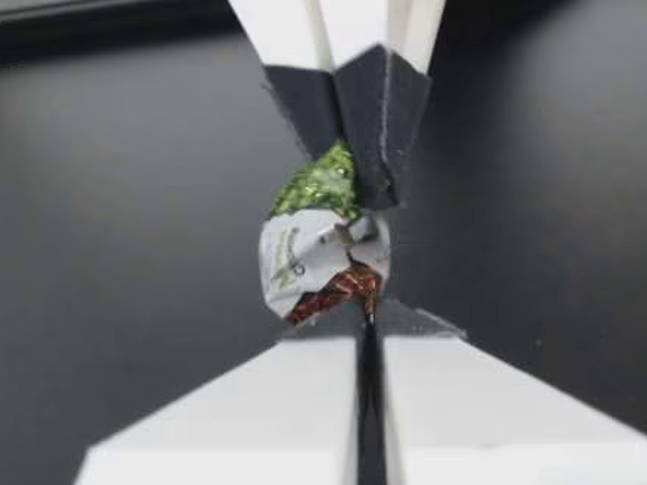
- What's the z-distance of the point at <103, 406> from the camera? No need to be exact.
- about 39 centimeters
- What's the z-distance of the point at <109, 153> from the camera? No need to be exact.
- about 53 centimeters
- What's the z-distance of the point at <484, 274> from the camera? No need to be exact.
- about 40 centimeters
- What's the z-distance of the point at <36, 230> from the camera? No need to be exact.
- about 49 centimeters
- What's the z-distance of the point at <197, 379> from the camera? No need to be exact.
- about 39 centimeters
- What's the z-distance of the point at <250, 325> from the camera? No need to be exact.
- about 41 centimeters
